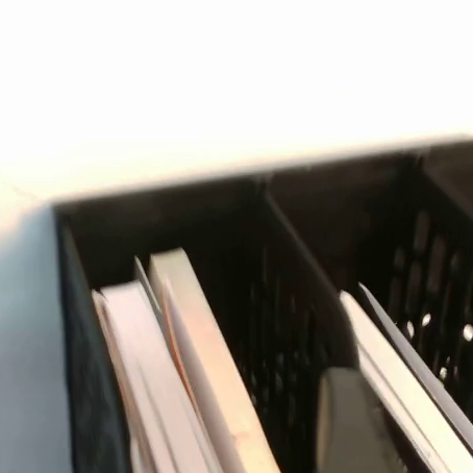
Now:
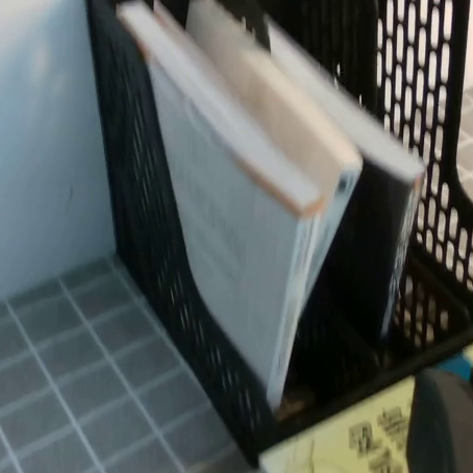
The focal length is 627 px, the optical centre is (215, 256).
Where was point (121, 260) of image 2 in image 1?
out of view
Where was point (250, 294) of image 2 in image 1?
out of view
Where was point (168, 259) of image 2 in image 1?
out of view
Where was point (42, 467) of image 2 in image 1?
out of view
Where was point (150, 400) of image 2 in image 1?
out of view
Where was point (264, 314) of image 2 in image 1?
out of view
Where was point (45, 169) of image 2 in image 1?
out of view
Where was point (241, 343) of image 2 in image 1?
out of view
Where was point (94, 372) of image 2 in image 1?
out of view
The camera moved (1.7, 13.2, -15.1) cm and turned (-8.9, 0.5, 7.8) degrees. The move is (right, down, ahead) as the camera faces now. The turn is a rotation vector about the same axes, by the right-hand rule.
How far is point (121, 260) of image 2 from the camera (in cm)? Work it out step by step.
In image 1: out of view, so can't triangulate
Estimated depth ≈ 61.4 cm
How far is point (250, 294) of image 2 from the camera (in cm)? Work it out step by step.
In image 1: out of view, so can't triangulate
Estimated depth ≈ 38.1 cm
